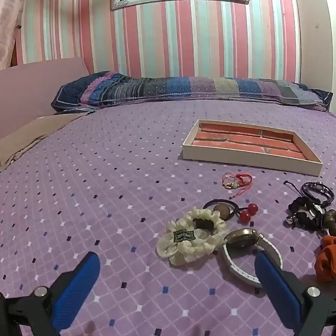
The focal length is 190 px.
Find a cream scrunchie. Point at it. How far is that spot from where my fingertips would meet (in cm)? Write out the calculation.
Where the fingertips would meet: pixel (175, 245), depth: about 13.1 cm
Cream scrunchie: pixel (191, 234), depth: about 23.1 cm
Forward = object depth - fingertip depth = 23.1 - 13.1 = 10.0 cm
Right of the fingertips: about 2.0 cm
Down from the fingertips: about 1.3 cm
Straight-line distance = sqrt(forward^2 + right^2 + down^2) = sqrt(10.0^2 + 2.0^2 + 1.3^2) = 10.3 cm
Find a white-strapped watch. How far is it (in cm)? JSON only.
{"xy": [246, 243], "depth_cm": 20.9}
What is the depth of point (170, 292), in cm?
19.1
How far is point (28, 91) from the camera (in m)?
0.909
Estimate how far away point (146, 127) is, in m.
0.663
